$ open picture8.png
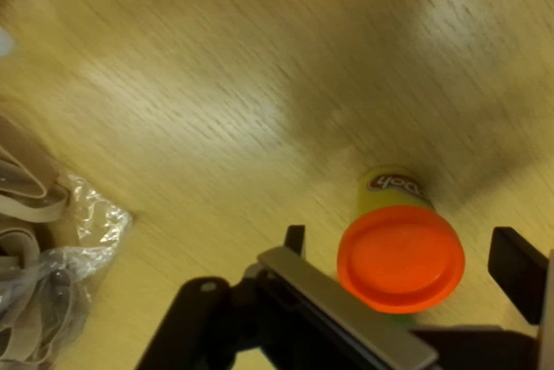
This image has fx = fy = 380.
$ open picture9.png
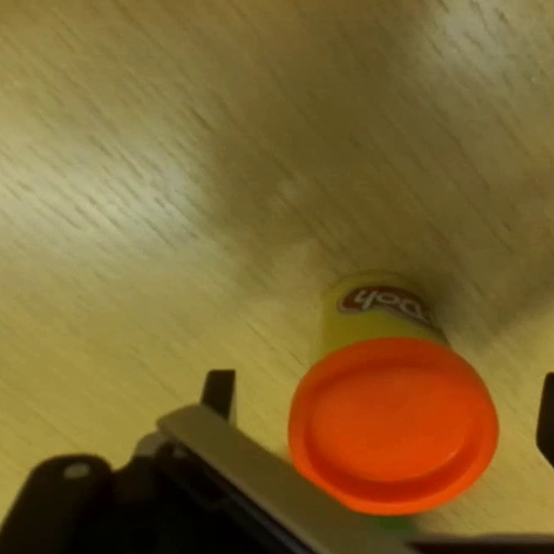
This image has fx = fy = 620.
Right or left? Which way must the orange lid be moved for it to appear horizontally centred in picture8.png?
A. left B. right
A. left
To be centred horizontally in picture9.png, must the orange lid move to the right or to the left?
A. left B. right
A. left
